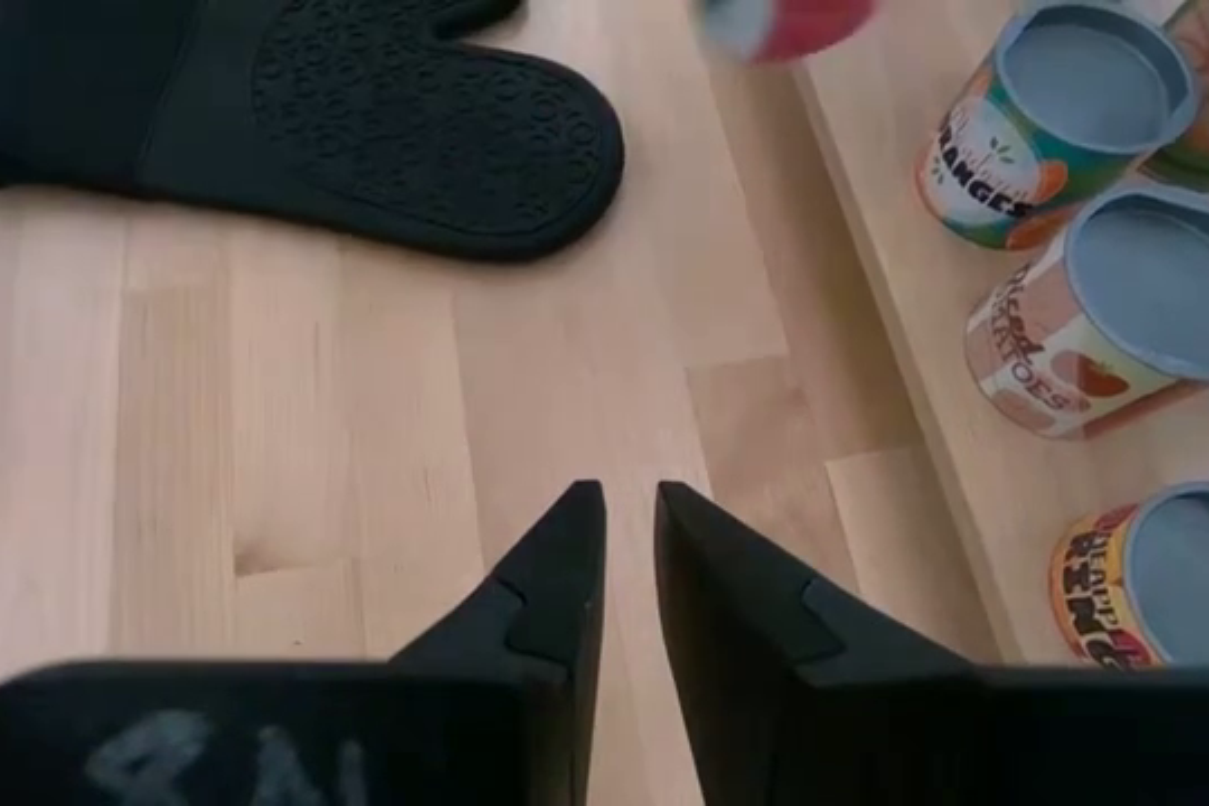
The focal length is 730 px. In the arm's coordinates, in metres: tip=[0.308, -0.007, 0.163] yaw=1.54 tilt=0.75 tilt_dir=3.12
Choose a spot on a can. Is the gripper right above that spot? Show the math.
Can: pixel (1136, 316)
Where the gripper would land: (594, 635)
Error right in the image ≈ 0.157 m
Error up in the image ≈ 0.080 m
Image right, in the arm's axes = (cos(yaw), sin(yaw)) = (cos(1.54), sin(1.54)) = (0.031, 1.000)
Image up, in the arm's axes = (-sin(yaw), cos(yaw)) = (-1.000, 0.031)
Move = error right × image right + error up × image up = 0.157 × (0.031, 1.000) + 0.080 × (-1.000, 0.031) = (-0.075, 0.159) m
New position = tip + move = (0.308, -0.007) + (-0.075, 0.159) = (0.233, 0.152) m
Distance to move = √((-0.075)² + 0.159²) = 0.176 m
Lined up (within 0.02 m)? 0.176 ≥ 0.02, so no
